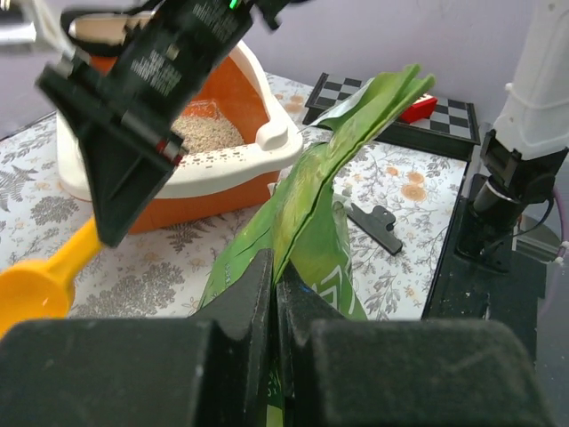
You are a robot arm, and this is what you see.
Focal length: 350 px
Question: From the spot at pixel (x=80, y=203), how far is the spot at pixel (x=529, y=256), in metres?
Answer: 0.636m

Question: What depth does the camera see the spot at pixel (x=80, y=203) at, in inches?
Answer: 19.4in

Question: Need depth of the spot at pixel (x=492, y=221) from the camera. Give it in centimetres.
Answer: 49.5cm

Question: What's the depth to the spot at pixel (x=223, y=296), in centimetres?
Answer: 9.4cm

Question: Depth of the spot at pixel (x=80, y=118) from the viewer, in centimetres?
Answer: 22.9cm

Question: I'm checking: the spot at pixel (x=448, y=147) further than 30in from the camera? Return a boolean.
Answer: False

